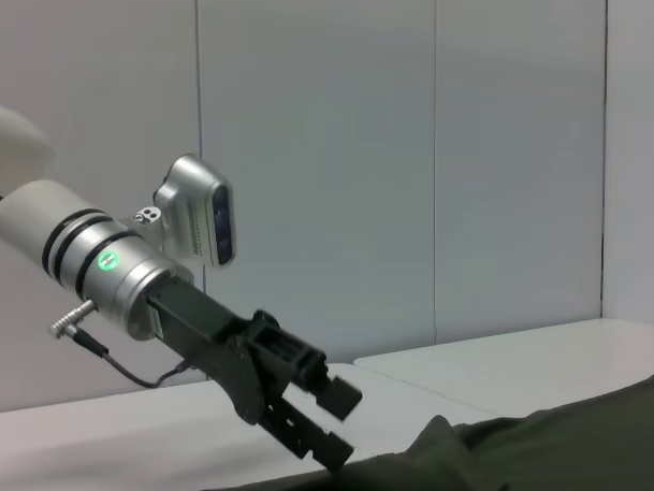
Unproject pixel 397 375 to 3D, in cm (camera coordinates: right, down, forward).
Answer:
(9.4, 17.3, 86.4)

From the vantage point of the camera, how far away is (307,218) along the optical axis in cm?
92.9

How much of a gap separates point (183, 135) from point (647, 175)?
2.732 ft

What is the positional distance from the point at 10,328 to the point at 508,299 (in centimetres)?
79.1

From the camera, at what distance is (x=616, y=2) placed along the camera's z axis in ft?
3.977

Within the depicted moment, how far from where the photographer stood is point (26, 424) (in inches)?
26.84

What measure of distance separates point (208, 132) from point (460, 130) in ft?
1.424

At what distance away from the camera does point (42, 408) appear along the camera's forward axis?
2.422 ft

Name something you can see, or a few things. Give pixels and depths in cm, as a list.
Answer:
- cloth (541, 458): 55.0 cm
- grey panelled wall (410, 144): 101.5 cm

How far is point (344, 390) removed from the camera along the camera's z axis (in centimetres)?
44.7

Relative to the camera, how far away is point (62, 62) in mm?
751

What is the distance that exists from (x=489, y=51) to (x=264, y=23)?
411mm

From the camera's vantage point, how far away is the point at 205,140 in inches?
33.18

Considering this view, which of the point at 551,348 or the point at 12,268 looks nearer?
the point at 12,268

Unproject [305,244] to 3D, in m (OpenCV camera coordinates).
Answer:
(-0.031, -0.002, 0.929)

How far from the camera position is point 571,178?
1.207m

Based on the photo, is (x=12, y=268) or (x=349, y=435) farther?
(x=12, y=268)

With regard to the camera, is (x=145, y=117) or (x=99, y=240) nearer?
(x=99, y=240)
